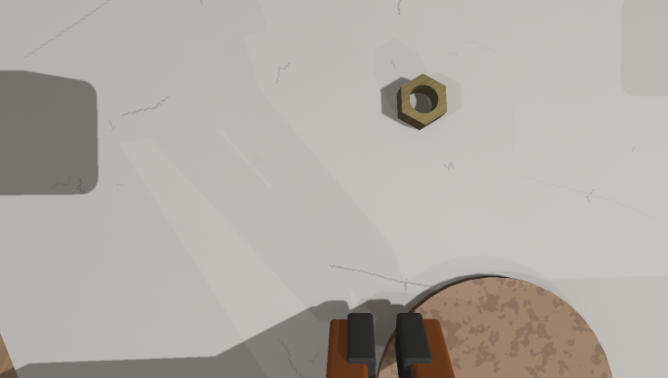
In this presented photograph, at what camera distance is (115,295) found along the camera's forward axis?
135 millimetres

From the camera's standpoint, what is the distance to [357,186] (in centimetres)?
14.0

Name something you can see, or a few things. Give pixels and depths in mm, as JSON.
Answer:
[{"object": "coaster", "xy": [509, 346], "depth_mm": 132}, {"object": "nut", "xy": [431, 92], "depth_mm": 138}]

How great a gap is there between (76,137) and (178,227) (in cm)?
4.8

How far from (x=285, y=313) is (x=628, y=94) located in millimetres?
154

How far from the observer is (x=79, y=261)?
136 mm

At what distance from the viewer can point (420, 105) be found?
0.142 m

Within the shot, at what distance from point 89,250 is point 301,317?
2.99 inches

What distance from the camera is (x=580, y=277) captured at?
0.454 feet

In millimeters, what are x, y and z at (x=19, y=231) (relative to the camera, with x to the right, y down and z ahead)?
(-106, 14, 136)

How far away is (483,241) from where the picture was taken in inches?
5.47

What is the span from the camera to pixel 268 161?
0.140 meters

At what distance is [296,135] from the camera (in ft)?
0.462

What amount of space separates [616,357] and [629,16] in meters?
0.131

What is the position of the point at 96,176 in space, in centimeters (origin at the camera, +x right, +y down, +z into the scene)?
(-8.2, -0.4, 13.8)
